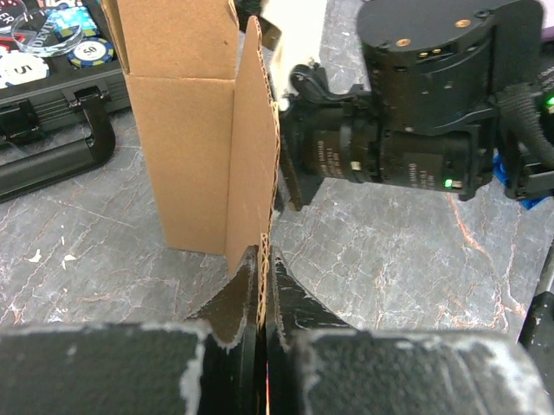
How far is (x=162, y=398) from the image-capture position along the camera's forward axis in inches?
1.16

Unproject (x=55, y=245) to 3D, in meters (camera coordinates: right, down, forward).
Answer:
(-0.179, 0.030, 0.296)

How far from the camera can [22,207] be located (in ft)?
1.010

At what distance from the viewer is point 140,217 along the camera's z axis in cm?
32.1

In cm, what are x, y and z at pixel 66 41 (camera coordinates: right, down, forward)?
(-19.1, -15.1, 33.2)

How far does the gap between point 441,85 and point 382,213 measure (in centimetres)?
21.4

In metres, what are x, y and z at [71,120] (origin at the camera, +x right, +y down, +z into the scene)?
(-0.186, -0.079, 0.333)

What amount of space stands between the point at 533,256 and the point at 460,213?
7.9 centimetres

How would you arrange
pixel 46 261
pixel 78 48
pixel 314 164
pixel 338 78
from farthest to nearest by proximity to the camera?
1. pixel 338 78
2. pixel 78 48
3. pixel 46 261
4. pixel 314 164

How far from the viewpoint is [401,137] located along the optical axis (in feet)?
0.676

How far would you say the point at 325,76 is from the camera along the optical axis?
0.869 ft

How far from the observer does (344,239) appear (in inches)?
13.45

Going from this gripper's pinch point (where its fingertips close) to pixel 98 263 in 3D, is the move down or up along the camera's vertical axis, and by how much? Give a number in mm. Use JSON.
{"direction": "down", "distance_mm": 26}

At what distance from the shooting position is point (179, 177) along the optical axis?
22.4cm

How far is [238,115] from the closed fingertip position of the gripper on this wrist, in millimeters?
66

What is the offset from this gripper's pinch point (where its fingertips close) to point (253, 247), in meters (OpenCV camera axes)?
(-0.004, -0.004, -0.010)

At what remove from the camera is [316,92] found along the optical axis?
24.3cm

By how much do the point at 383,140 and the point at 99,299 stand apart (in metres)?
0.233

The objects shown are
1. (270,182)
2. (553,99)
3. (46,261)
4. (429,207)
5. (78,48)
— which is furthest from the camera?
(429,207)

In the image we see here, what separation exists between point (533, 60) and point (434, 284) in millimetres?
218

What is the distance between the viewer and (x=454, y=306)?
325 mm

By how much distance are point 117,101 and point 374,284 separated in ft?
0.946

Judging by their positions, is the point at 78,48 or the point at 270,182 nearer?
the point at 270,182

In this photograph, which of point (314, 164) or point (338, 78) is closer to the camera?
point (314, 164)

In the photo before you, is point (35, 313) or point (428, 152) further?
point (35, 313)

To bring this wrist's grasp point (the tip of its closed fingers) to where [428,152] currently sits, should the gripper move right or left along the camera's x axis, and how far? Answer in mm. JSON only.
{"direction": "right", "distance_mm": 86}

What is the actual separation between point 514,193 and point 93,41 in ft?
1.180
